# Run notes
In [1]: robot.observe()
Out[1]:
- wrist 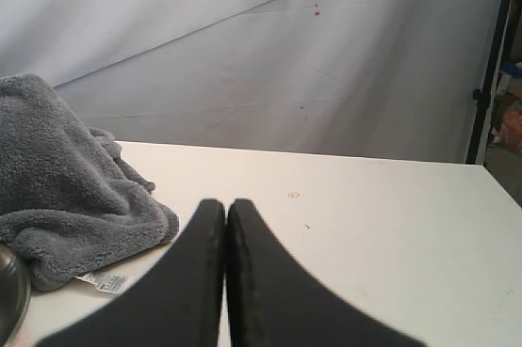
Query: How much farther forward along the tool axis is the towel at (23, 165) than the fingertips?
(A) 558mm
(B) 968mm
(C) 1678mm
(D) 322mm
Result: (D)
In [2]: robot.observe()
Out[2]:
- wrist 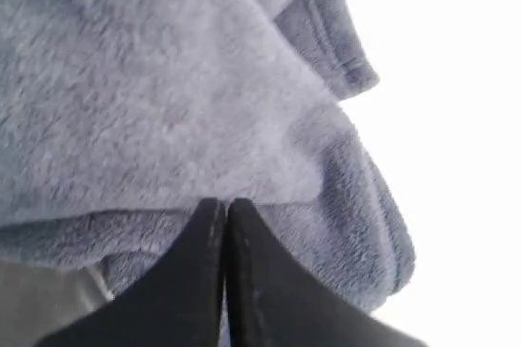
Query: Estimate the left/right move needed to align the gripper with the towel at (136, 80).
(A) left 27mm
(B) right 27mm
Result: (A)
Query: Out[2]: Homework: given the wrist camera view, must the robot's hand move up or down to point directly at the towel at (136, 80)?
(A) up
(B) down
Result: (A)
